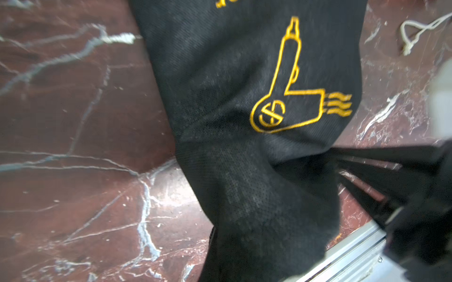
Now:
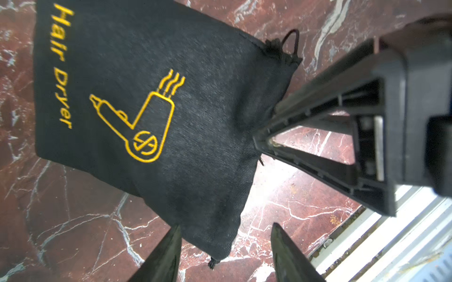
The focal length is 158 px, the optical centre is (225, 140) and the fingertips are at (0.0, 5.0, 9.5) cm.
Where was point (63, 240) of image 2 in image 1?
[37, 179]
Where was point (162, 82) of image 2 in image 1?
[335, 94]
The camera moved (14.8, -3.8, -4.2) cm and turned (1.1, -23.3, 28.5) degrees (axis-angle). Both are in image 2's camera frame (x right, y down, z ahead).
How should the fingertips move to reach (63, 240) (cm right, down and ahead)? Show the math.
Same point in image 1: (37, 179)
Lens distortion: small
With the camera's turn undone = (37, 179) rotated by (-1.1, 23.3, -28.5) degrees = (171, 222)
Shift in x = 171 - 63 = 108 px
Pixels from centre = 171 - 225 = -54 px
Depth = (focal length × move right - pixels from centre × move ahead) / shift = (158 × 14.8 - (-54) × (-4.2)) / 108 = (2338.4 - 226.8) / 108 = 2111.6 / 108 = 19.6 cm
Right of the camera ≈ -20.1 cm
Down from the camera ≈ 11.7 cm
Offset = (right, down, depth) - fingertips = (-20.1, 11.7, 19.6) - (0.0, 5.0, 9.5) = (-20.1, 6.7, 10.1) cm
Between the fingers? no
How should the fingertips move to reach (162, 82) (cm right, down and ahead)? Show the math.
Same point in image 1: (335, 94)
Lens distortion: small
With the camera's turn undone = (335, 94) rotated by (-1.1, 23.3, -28.5) degrees = (409, -11)
Shift in x = 409 - 162 = 247 px
Pixels from centre = 409 - 225 = 184 px
Depth = (focal length × move right - pixels from centre × move ahead) / shift = (158 × 14.8 - 184 × (-4.2)) / 247 = (2338.4 - (-772.8)) / 247 = 3111.2 / 247 = 12.6 cm
Right of the camera ≈ -5.1 cm
Down from the camera ≈ -4.3 cm
Offset = (right, down, depth) - fingertips = (-5.1, -4.3, 12.6) - (0.0, 5.0, 9.5) = (-5.1, -9.3, 3.1) cm
Between the fingers? no
